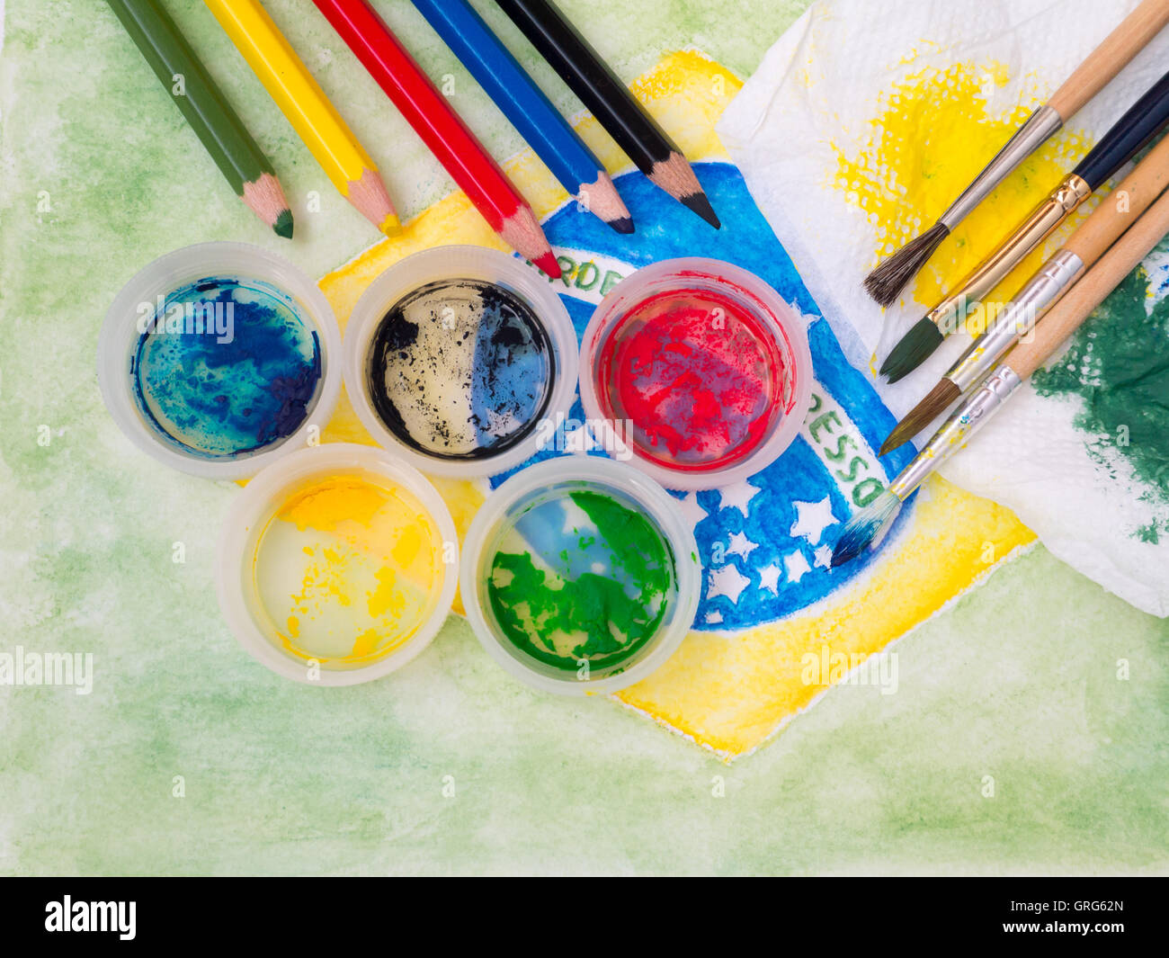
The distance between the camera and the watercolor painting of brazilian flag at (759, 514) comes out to 6.3 inches.
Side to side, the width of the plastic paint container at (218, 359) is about 1.4 inches.
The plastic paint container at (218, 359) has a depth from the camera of 6.3 inches.
